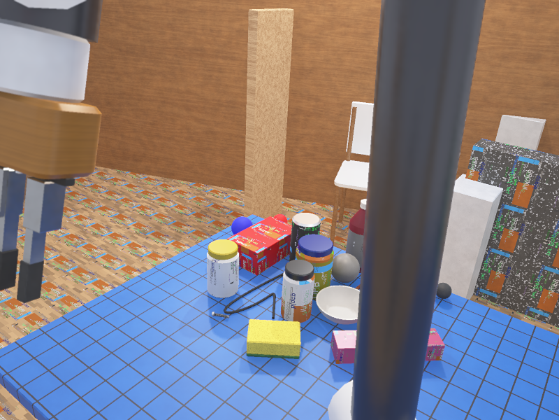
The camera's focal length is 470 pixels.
Give the depth of the jar located at 222,268 relative to the camera.
(A) 21 inches
(B) 38 inches

B

Where along the depth axis is the ball located at 240,225, counting from the camera?
(A) 89 inches
(B) 47 inches

B

What is the depth value of the box located at 263,244?
(A) 74 inches
(B) 43 inches
(C) 127 inches
(D) 220 inches

B

